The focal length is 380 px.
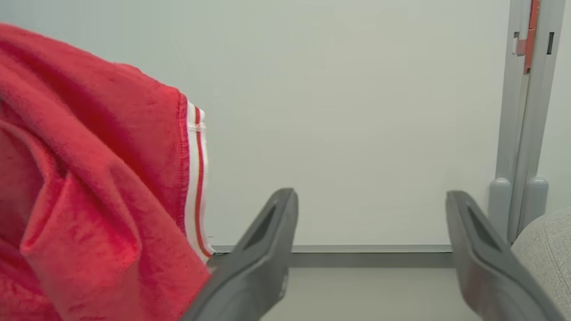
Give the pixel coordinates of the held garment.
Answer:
(70, 231)

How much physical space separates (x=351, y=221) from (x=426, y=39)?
390 millimetres

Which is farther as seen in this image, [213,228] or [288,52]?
[213,228]

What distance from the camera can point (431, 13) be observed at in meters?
0.57

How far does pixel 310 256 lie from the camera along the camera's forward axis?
0.91m

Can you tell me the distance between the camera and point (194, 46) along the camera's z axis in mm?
710

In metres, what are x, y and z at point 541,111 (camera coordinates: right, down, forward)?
(0.442, -0.087, 0.578)

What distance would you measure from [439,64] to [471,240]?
592mm

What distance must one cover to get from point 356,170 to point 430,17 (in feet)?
1.01

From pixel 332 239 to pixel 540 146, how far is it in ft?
1.49

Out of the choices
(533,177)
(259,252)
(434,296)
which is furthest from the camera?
(434,296)

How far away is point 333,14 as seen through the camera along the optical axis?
2.033ft

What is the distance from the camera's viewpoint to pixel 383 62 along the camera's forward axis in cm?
62.6

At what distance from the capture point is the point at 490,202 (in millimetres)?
660

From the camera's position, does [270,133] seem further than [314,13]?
Yes

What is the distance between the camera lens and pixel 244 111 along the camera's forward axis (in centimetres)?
73.5

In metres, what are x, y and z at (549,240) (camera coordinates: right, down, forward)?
(0.281, 0.086, 0.351)

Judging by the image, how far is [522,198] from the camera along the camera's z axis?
640mm
